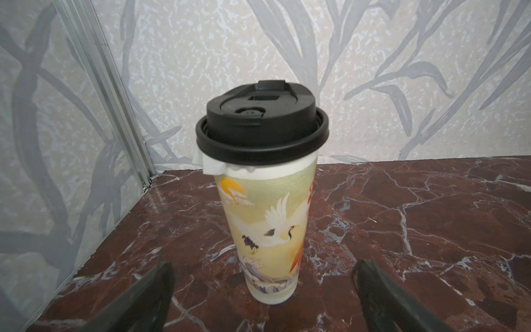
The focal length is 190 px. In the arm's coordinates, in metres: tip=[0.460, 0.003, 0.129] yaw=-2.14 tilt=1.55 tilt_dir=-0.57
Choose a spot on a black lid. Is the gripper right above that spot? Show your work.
Black lid: at (264, 125)
Where the gripper would land: below the picture
Error right in the picture ≈ 0.005 m
Error up in the picture ≈ 0.035 m
Picture right, in the arm's axes = (cos(yaw), sin(yaw)) = (cos(-2.14), sin(-2.14)) = (-0.539, -0.842)
Picture up, in the arm's axes = (-sin(yaw), cos(yaw)) = (0.842, -0.539)
Move = error right × picture right + error up × picture up = 0.005 × (-0.539, -0.842) + 0.035 × (0.842, -0.539) = (0.027, -0.023) m
Goal = tip + move = (0.460, 0.003) + (0.027, -0.023) = (0.487, -0.020) m
Distance to move = √(0.027² + (-0.023)²) = 0.035 m
Lined up (within 0.02 m)? 0.035 ≥ 0.02, so no
